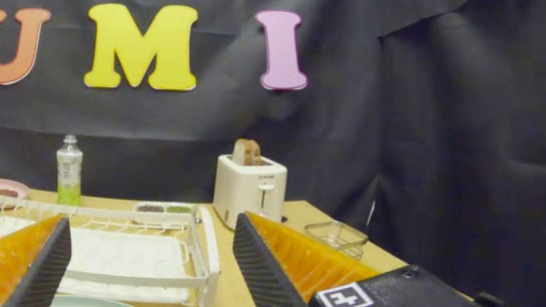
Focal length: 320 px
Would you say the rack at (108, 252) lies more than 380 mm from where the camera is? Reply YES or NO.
YES
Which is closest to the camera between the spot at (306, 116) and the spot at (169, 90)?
spot at (169, 90)
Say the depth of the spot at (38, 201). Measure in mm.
676
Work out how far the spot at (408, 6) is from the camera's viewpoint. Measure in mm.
949
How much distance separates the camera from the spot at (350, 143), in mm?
1165
